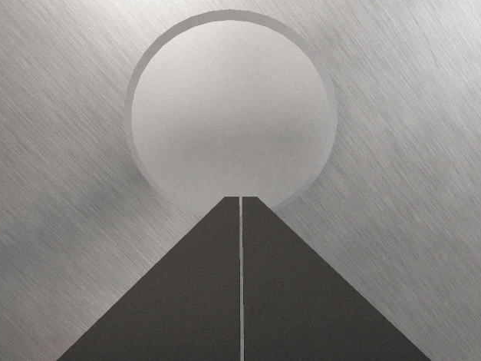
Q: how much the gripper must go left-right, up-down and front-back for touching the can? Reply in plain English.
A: Relative to the jaws and in their own frame, the can is 0.4 cm to the left, 0.8 cm up and 4.8 cm forward.
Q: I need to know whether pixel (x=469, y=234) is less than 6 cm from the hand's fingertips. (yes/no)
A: No.
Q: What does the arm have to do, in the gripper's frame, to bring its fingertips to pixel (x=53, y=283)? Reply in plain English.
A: The three-part move needed to put the fingertips on pixel (x=53, y=283) is 10.0 cm to the left, 9.8 cm down and 5.7 cm forward.
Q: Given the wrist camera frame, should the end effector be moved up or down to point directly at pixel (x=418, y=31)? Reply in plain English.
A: In the camera picture, the jaws need to travel toward pixel (x=418, y=31) by going up.
